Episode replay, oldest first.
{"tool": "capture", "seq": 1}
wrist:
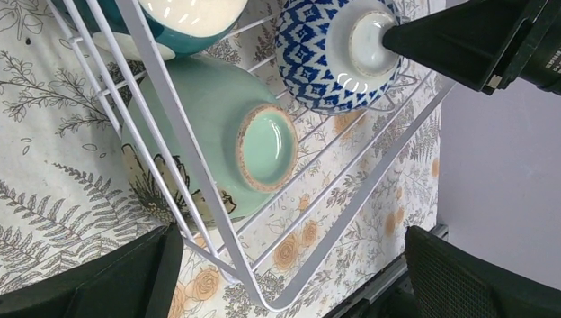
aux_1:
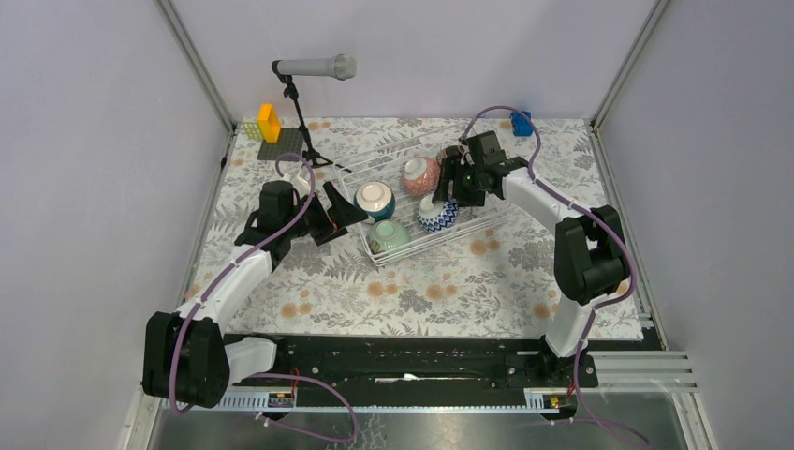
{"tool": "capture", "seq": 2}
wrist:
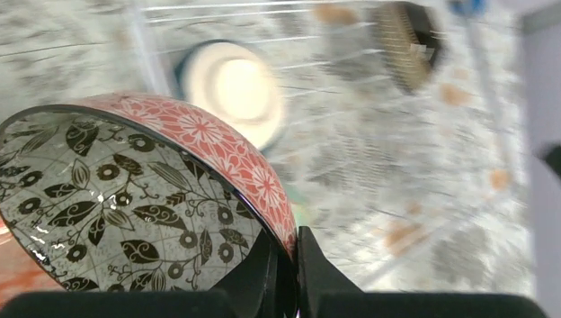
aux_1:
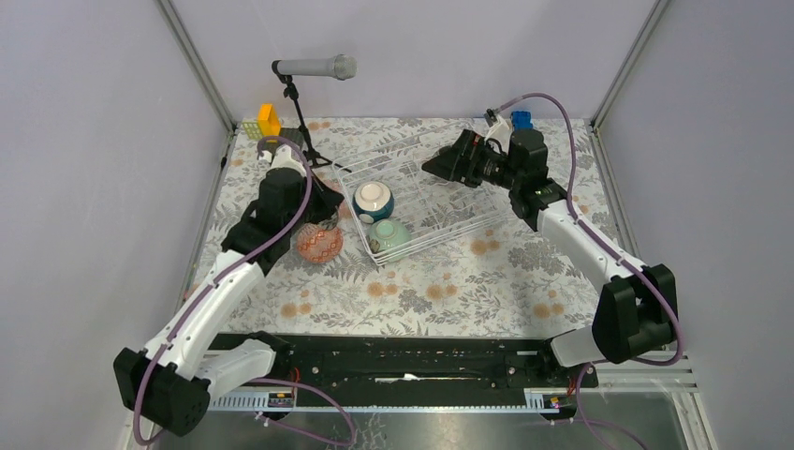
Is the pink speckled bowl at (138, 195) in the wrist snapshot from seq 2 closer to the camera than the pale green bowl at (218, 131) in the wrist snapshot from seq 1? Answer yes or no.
yes
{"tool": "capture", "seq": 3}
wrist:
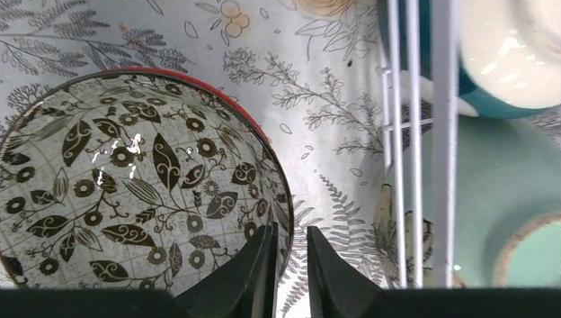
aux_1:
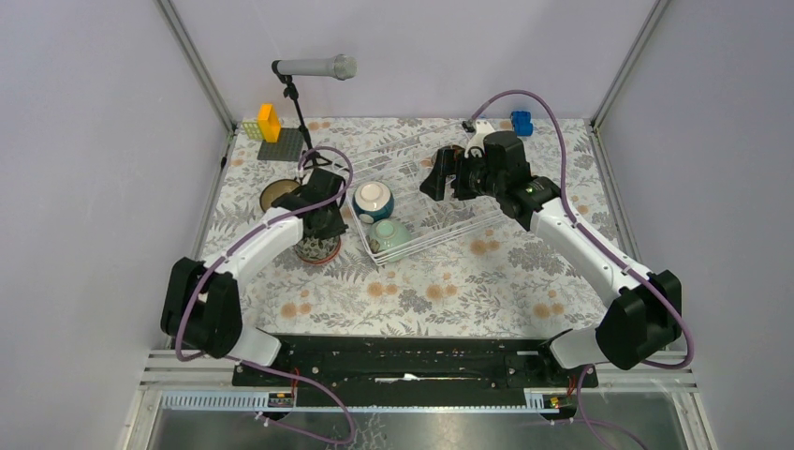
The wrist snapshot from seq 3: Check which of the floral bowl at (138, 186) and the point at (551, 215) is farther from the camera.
the floral bowl at (138, 186)
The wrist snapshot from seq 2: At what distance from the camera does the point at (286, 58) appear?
approximately 45.7cm
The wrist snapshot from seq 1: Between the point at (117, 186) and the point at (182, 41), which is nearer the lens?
the point at (182, 41)
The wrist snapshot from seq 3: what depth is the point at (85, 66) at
approximately 20.0cm
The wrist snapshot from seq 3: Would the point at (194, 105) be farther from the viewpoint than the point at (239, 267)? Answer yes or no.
yes
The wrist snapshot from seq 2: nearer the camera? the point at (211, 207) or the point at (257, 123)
the point at (211, 207)
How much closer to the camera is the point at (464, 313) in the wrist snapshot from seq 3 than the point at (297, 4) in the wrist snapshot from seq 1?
26.9cm
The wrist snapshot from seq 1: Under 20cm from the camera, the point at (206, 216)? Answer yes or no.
no
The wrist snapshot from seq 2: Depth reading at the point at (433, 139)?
approximately 58.6cm
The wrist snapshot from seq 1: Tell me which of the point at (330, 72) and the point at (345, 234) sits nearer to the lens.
the point at (330, 72)
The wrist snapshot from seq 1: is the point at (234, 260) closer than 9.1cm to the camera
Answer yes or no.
no
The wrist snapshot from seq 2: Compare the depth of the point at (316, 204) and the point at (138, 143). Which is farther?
the point at (316, 204)
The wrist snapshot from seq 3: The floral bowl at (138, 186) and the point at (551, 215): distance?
approximately 19.0cm
